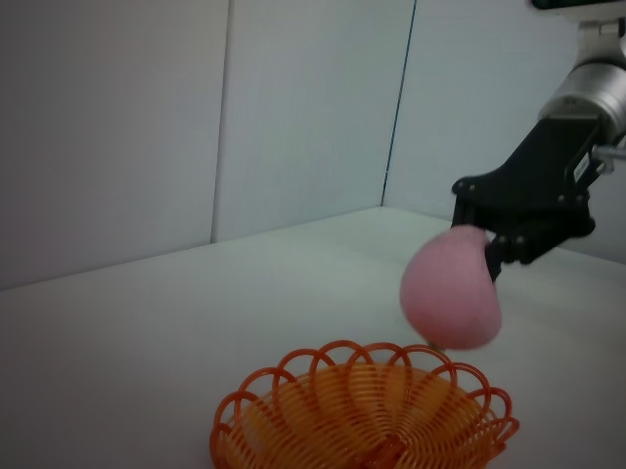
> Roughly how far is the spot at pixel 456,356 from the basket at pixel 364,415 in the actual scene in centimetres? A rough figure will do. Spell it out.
fourteen centimetres
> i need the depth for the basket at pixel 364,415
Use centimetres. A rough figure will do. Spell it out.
thirty-four centimetres
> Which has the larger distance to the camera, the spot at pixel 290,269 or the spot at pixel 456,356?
the spot at pixel 290,269
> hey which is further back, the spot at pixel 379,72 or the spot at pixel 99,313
the spot at pixel 379,72
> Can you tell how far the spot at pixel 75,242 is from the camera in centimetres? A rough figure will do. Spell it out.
fifty-one centimetres
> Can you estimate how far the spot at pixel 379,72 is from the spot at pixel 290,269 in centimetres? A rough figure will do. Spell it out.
thirty-five centimetres
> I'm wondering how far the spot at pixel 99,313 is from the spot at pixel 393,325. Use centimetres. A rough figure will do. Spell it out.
twenty-three centimetres
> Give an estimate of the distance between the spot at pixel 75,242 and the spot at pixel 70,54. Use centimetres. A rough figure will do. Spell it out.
fifteen centimetres
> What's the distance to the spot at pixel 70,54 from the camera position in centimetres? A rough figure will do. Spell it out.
forty-five centimetres
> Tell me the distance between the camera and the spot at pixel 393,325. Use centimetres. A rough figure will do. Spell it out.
forty-nine centimetres
